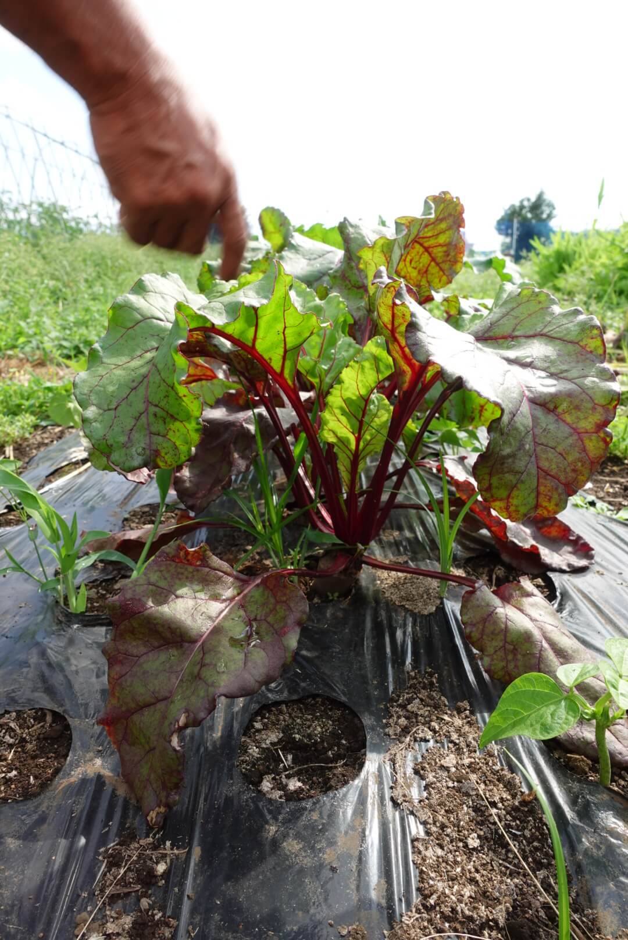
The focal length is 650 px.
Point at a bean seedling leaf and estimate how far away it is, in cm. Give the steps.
Pixel: (531, 711)
Edges: (482, 732), (571, 698)
Size in pixels = sqrt((571 - 482)^2 + (732 - 698)^2) = 95 px
Real size ≈ 4.1 cm
Depth = focal length * real size / size in pixels = 650 * 4.1 / 95 = 28.1 cm
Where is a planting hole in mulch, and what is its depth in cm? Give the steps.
Pixel: (302, 748)
Edges: (238, 761), (365, 734)
Size in pixels = sqrt((365 - 238)^2 + (761 - 734)^2) = 130 px
Real size ≈ 7.3 cm
Depth = focal length * real size / size in pixels = 650 * 7.3 / 130 = 36.5 cm
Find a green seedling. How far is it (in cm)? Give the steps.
Pixel: (271, 509)
Edges: (252, 408), (277, 566)
Size in pixels = sqrt((277 - 252)^2 + (566 - 408)^2) = 160 px
Real size ≈ 11.2 cm
Depth = focal length * real size / size in pixels = 650 * 11.2 / 160 = 45.5 cm
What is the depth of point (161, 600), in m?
0.350
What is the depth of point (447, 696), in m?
0.392
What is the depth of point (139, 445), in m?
0.326
